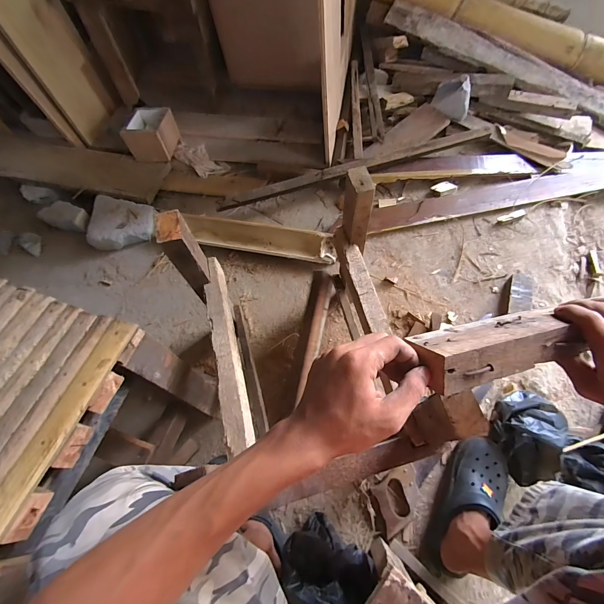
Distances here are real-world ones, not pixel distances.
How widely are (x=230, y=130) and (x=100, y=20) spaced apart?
494mm

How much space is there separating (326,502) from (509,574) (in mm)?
361

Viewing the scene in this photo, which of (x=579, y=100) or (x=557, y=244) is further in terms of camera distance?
(x=579, y=100)

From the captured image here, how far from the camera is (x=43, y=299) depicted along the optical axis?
526mm

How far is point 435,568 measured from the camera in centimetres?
60.7

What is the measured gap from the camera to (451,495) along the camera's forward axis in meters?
0.62

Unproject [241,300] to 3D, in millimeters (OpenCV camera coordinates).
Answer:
(-176, -3, 940)

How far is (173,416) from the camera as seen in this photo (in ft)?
2.24

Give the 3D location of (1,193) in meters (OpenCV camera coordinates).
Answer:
(-1.099, -0.396, 1.225)

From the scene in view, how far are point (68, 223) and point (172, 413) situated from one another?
0.81 m

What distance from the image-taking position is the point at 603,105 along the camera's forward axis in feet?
3.43

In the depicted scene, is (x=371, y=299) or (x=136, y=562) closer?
(x=136, y=562)

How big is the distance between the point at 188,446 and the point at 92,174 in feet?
3.44

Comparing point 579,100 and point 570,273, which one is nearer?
point 570,273

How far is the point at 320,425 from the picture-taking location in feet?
0.79

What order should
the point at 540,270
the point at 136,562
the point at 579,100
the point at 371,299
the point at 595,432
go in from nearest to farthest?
the point at 136,562 → the point at 371,299 → the point at 595,432 → the point at 540,270 → the point at 579,100

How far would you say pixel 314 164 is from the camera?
110.7 cm

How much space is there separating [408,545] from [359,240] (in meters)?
0.65

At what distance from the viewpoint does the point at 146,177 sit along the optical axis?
3.845ft

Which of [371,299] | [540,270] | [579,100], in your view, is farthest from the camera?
[579,100]

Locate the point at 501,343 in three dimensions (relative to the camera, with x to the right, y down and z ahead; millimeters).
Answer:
(181, 38, 267)

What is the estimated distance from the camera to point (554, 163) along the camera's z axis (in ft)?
3.20

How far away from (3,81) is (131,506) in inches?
62.37
